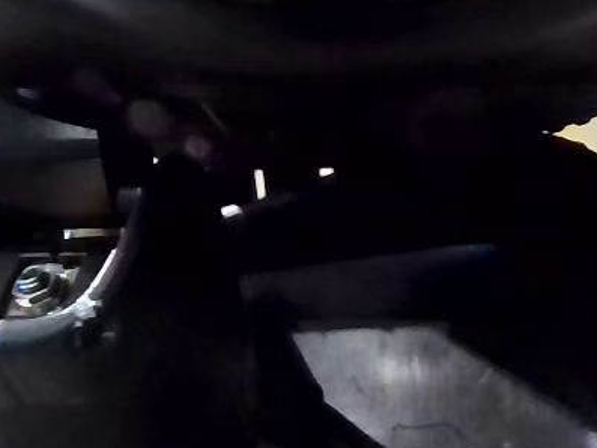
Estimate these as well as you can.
### Tell me the distance between the camera and the surface at [53, 146]. Use a full sentence.
The camera is separated from the surface at [53, 146] by 0.064 metres.

### am i right that the surface at [134, 66] is further from camera than the surface at [593, 399]
(Y/N)
N

### Tell me how far into the scene the surface at [435, 101] sits, measured from the camera. Use a full sentence.
The surface at [435, 101] lies at roughly 0.069 metres from the camera.

### From the camera, how far is the surface at [187, 77]? Use a full sentence.
The distance between the camera and the surface at [187, 77] comes out to 0.062 metres.

### Let me know the depth of the surface at [56, 323]. Use a full sentence.
In camera coordinates, the surface at [56, 323] has a depth of 0.054 metres.

### What's the distance to the surface at [420, 124] from the camera position? Use a full sentence.
The camera sees the surface at [420, 124] at a depth of 0.073 metres.

